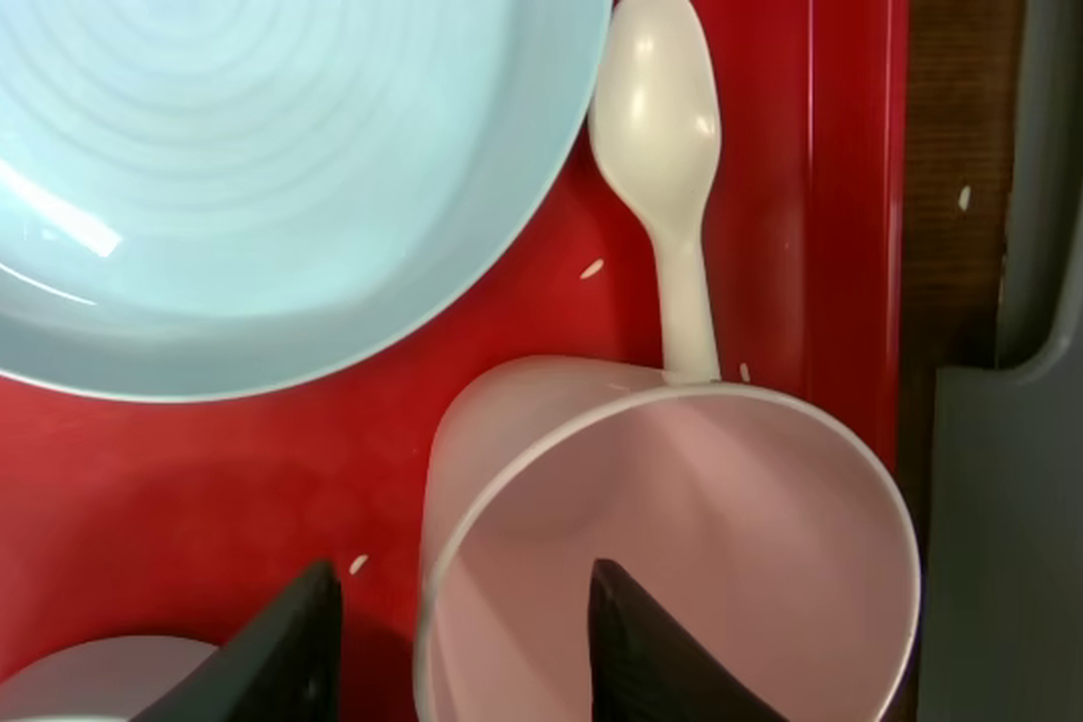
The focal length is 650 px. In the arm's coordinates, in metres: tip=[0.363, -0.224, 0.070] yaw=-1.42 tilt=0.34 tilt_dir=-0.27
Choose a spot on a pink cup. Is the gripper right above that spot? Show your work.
Pink cup: at (702, 482)
Spot straight below the gripper: (427, 454)
Offset right in the image ≈ 0.059 m
Offset up in the image ≈ 0.001 m
Image right, in the arm's axes = (cos(yaw), sin(yaw)) = (cos(-1.42), sin(-1.42)) = (0.150, -0.989)
Image up, in the arm's axes = (-sin(yaw), cos(yaw)) = (0.989, 0.150)
Move = offset right · image right + offset up · image up = 0.059 · (0.150, -0.989) + 0.001 · (0.989, 0.150) = (0.010, -0.058) m
New position = tip + move = (0.363, -0.224) + (0.010, -0.058) = (0.373, -0.282) m
Length of the move = √(0.010² + (-0.058)²) = 0.059 m
Lined up (within 0.02 m)? 0.059 ≥ 0.02, so no
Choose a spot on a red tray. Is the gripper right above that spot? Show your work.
Red tray: at (53, 520)
Spot straight below the gripper: (427, 454)
Offset right in the image ≈ -0.092 m
Offset up in the image ≈ -0.015 m
Image right, in the arm's axes = (cos(yaw), sin(yaw)) = (cos(-1.42), sin(-1.42)) = (0.150, -0.989)
Image up, in the arm's axes = (-sin(yaw), cos(yaw)) = (0.989, 0.150)
Move = offset right · image right + offset up · image up = -0.092 · (0.150, -0.989) + (-0.015) · (0.989, 0.150) = (-0.029, 0.089) m
New position = tip + move = (0.363, -0.224) + (-0.029, 0.089) = (0.334, -0.135) m
Length of the move = √((-0.029)² + 0.089²) = 0.094 m
Lined up (within 0.02 m)? 0.094 ≥ 0.02, so no
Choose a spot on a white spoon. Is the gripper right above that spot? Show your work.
White spoon: at (654, 113)
Spot straight below the gripper: (427, 454)
Offset right in the image ≈ 0.053 m
Offset up in the image ≈ 0.083 m
Image right, in the arm's axes = (cos(yaw), sin(yaw)) = (cos(-1.42), sin(-1.42)) = (0.150, -0.989)
Image up, in the arm's axes = (-sin(yaw), cos(yaw)) = (0.989, 0.150)
Move = offset right · image right + offset up · image up = 0.053 · (0.150, -0.989) + 0.083 · (0.989, 0.150) = (0.090, -0.040) m
New position = tip + move = (0.363, -0.224) + (0.090, -0.040) = (0.453, -0.264) m
Length of the move = √(0.090² + (-0.040)²) = 0.098 m
Lined up (within 0.02 m)? 0.098 ≥ 0.02, so no
